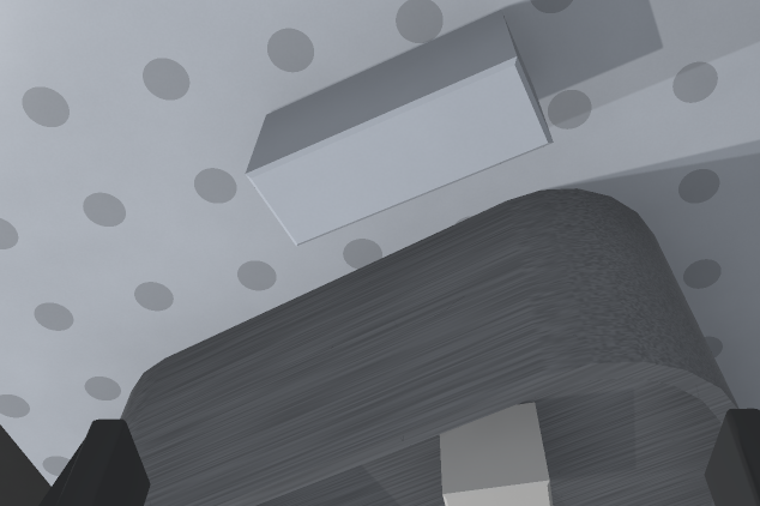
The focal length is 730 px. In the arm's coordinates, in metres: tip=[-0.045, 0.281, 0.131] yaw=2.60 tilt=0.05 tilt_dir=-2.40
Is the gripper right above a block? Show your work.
Block: pixel (398, 131)
Going straight down, the gripper lands at: (417, 114)
Gap right in the image ~ -0.005 m
Gap up in the image ~ -0.005 m
Image right, in the arm's axes = (cos(yaw), sin(yaw)) = (cos(2.60), sin(2.60)) = (-0.857, 0.516)
Image up, in the arm's axes = (-sin(yaw), cos(yaw)) = (-0.516, -0.857)
Move = gap right * image right + gap up * image up = -0.005 * (-0.857, 0.516) + (-0.005) * (-0.516, -0.857) = (0.007, 0.002) m
Target = tip + move = (-0.045, 0.281) + (0.007, 0.002) = (-0.038, 0.283) m
Distance to move = sqrt(0.007**2 + 0.002**2) = 0.007 m
Lined up (within 0.02 m)? 0.007 < 0.02, so yes
